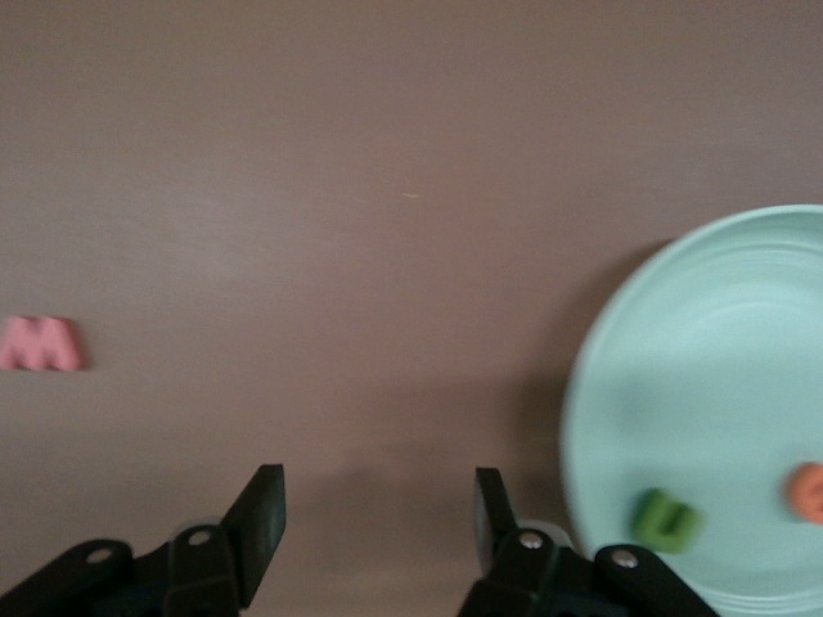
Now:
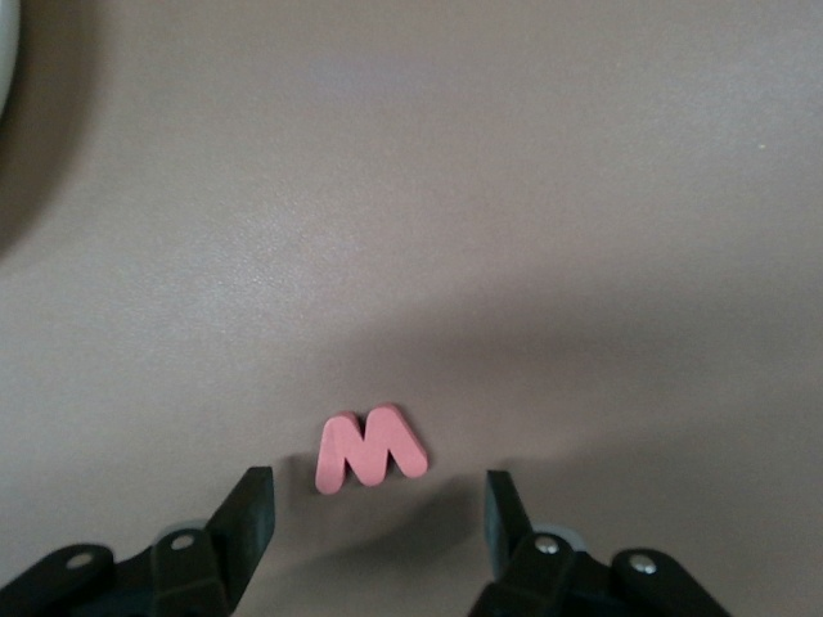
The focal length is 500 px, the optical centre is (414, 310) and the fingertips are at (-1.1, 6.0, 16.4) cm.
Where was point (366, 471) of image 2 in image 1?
[32, 360]
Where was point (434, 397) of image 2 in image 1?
[97, 320]
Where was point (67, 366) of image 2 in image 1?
out of view
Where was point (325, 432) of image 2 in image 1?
[5, 325]
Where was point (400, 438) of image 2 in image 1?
[63, 343]
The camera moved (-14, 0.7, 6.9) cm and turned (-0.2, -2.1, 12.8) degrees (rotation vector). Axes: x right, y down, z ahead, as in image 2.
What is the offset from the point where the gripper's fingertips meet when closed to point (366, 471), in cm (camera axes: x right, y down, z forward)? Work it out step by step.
In image 1: (32, 360)
Lens distortion: small
With the camera's turn undone = (32, 360) rotated by (0.2, 2.1, -12.8) degrees = (80, 436)
Disparity in x = 80 - 366 = -286 px
Pixels from centre = 80 - 414 = -334 px
Depth = (focal length · move right - pixels from centre · move ahead) / disparity = (500 · (-14) - (-334) · 6.9) / (-286) = (-7000 - (-2304.6)) / (-286) = -4695.4 / (-286) = 16.4 cm
Right of the camera = (x - centre x) · depth / focal length = (366 - 414) · 16.4 / 500 = -1.6 cm
Down from the camera = (y - centre y) · depth / focal length = (471 - 310) · 16.4 / 500 = 5.3 cm
From the fingertips = (right, down, depth) - fingertips = (-1.6, 5.3, 16.4) - (-1.1, 6.0, 16.4) = (-0.5, -0.7, 0.0) cm
Between the fingers? yes
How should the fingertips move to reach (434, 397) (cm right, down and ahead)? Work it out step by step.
In image 1: (97, 320)
Lens distortion: small
With the camera's turn undone = (97, 320) rotated by (0.2, 2.1, -12.8) degrees = (132, 384)
Disparity in x = 132 - 434 = -302 px
Pixels from centre = 132 - 414 = -282 px
Depth = (focal length · move right - pixels from centre · move ahead) / disparity = (500 · (-14) - (-282) · 6.9) / (-302) = (-7000 - (-1945.8)) / (-302) = -5054.2 / (-302) = 16.7 cm
Right of the camera = (x - centre x) · depth / focal length = (434 - 414) · 16.7 / 500 = 0.7 cm
Down from the camera = (y - centre y) · depth / focal length = (397 - 310) · 16.7 / 500 = 2.9 cm
From the fingertips = (right, down, depth) - fingertips = (0.7, 2.9, 16.7) - (-1.1, 6.0, 16.4) = (1.8, -3.1, 0.3) cm
Between the fingers? no
